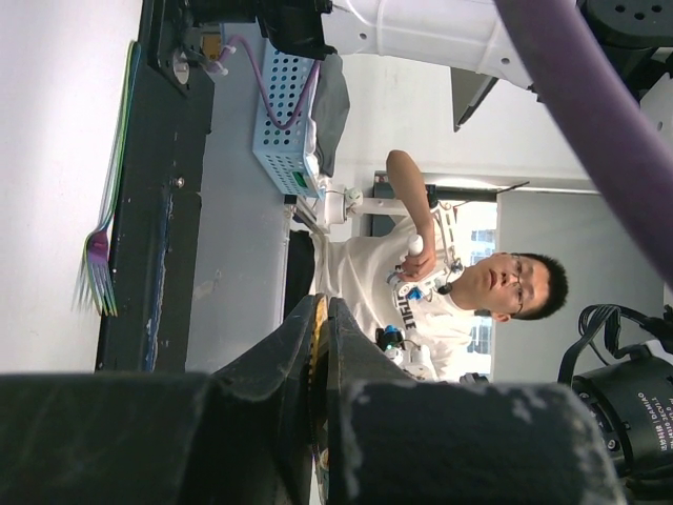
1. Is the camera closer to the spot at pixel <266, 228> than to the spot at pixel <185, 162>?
nope
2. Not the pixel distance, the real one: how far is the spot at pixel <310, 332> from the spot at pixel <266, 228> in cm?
It's about 62.7 centimetres.
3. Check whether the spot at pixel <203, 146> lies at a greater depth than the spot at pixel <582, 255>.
nope
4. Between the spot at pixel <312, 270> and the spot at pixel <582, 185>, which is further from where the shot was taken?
The spot at pixel <582, 185> sits farther back.
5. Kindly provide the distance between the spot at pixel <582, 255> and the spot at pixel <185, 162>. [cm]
Around 251.3 centimetres.
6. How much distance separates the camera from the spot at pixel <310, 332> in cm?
Approximately 10.3 centimetres.
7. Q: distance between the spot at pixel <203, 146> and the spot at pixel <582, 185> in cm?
245.8 centimetres or so.
